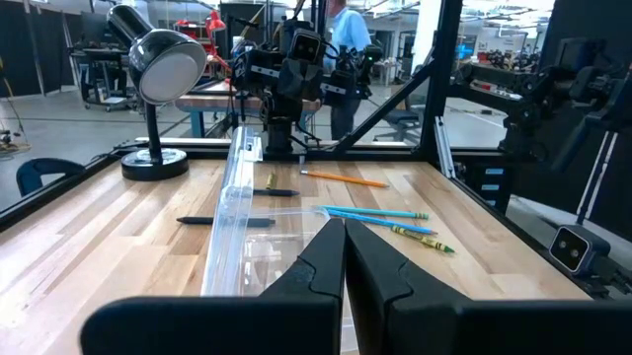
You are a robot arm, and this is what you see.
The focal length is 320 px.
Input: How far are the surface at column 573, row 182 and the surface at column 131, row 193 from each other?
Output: 2.83 m
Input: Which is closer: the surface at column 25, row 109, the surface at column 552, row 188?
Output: The surface at column 552, row 188
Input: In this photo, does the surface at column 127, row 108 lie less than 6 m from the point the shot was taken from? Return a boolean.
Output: True
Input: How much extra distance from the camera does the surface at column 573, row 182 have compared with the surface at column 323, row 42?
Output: 1.77 m
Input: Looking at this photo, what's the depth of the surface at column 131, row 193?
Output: 0.56 m
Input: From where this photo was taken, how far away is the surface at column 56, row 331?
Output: 0.29 m
